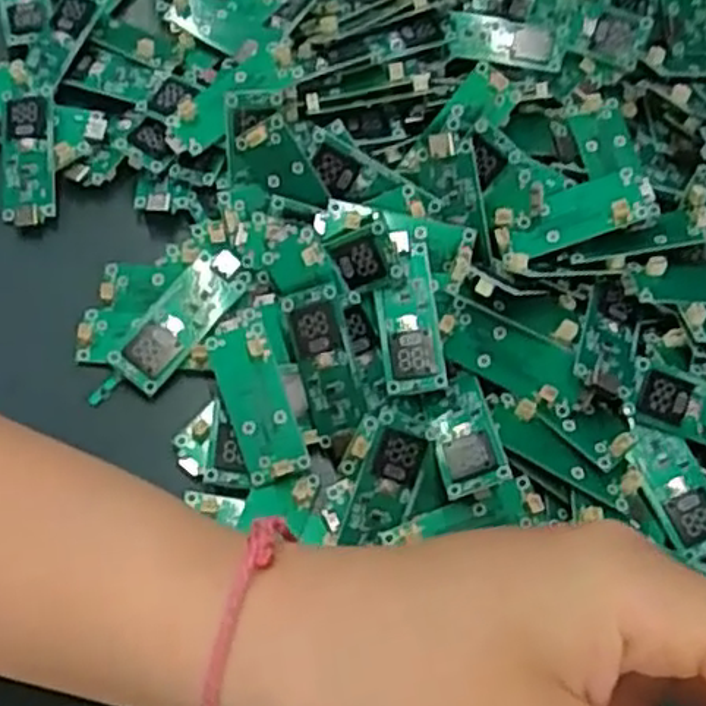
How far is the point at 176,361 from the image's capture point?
0.28 meters

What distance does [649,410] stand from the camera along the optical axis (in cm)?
27.2

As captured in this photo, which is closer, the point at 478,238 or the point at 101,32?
the point at 478,238

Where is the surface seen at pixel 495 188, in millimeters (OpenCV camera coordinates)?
(46, -52, 290)

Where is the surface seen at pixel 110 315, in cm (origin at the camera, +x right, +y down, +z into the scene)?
(-7.9, -1.2, 29.5)

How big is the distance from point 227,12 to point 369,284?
13.4 cm

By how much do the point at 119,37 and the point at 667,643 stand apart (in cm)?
28.9

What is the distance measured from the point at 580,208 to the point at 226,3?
0.522ft

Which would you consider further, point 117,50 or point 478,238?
point 117,50

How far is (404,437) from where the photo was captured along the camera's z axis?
0.862 feet

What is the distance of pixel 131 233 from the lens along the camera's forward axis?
316mm

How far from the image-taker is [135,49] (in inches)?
13.09

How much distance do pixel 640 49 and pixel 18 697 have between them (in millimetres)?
294

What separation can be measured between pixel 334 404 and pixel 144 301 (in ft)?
0.25

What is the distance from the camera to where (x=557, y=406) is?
0.27 metres

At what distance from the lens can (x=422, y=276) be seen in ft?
0.93

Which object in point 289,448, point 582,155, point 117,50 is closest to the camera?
point 289,448

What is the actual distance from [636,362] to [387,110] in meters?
0.12

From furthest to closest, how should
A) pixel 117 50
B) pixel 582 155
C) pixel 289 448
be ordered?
1. pixel 117 50
2. pixel 582 155
3. pixel 289 448

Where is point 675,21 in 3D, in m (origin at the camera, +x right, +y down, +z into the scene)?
(0.116, -0.119, 0.330)

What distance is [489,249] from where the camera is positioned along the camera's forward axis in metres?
0.29

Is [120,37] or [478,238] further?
[120,37]

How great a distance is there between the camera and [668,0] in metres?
0.33
